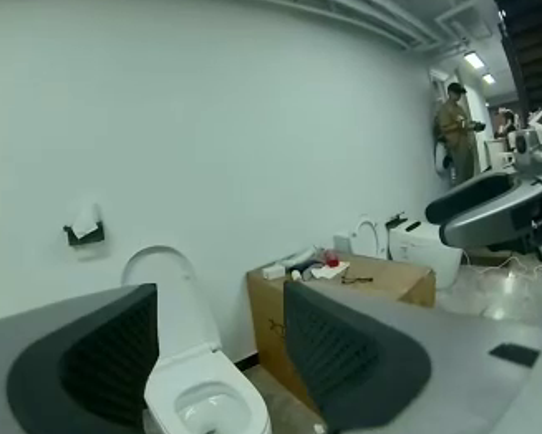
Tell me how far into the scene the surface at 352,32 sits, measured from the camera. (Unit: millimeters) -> 2193mm.
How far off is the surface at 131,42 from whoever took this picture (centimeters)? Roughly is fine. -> 102cm.
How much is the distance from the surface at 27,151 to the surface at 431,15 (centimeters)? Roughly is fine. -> 447cm.
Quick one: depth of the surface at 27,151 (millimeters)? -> 803mm.
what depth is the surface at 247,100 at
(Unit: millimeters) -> 1471mm.
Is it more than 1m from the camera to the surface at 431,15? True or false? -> True.
